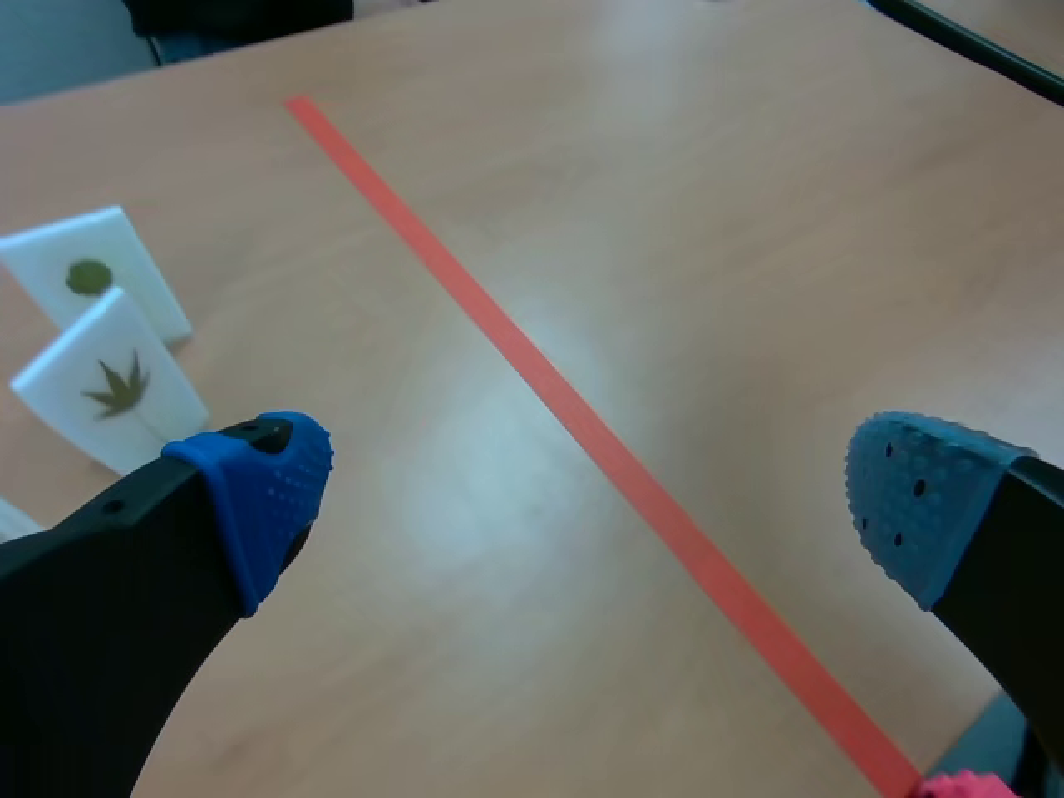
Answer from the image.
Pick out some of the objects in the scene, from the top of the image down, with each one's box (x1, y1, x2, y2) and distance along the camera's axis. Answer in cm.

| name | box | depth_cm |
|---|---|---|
| red tape strip | [286, 96, 921, 798] | 28.1 |
| white card | [0, 206, 191, 344] | 32.2 |
| white card | [12, 288, 208, 475] | 28.6 |

